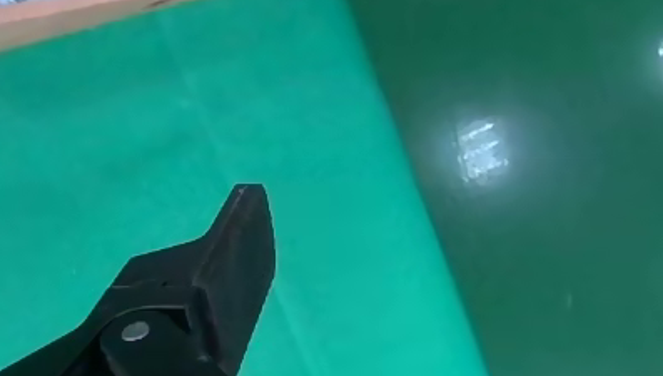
Which is farther from the spot the photo was taken from, the spot at 149,325 or the spot at 374,34?
1. the spot at 374,34 2. the spot at 149,325
1. the spot at 374,34
Work out how far the spot at 450,306 is from the camera's viewpoint.
1. 43.7 centimeters 2. 62.3 centimeters
1. 43.7 centimeters
Who's farther from the camera here, the spot at 80,264 or the spot at 622,164?
1. the spot at 622,164 2. the spot at 80,264
1. the spot at 622,164
The spot at 149,325 is how far from the spot at 450,306?
1. 6.6 centimeters 2. 11.5 centimeters 3. 20.0 centimeters 4. 34.8 centimeters
4. 34.8 centimeters
From where this photo was taken, how far away is the spot at 533,273?
1. 15.7 centimeters 2. 26.5 centimeters 3. 44.9 centimeters
3. 44.9 centimeters
For the log: distance between the spot at 622,164 and the spot at 374,34?
1. 10.4 centimeters 2. 19.1 centimeters
2. 19.1 centimeters
Checking: how far is the spot at 87,281 from my camera right now?
1. 36.0 centimeters 2. 62.8 centimeters 3. 11.9 centimeters 4. 20.7 centimeters
1. 36.0 centimeters
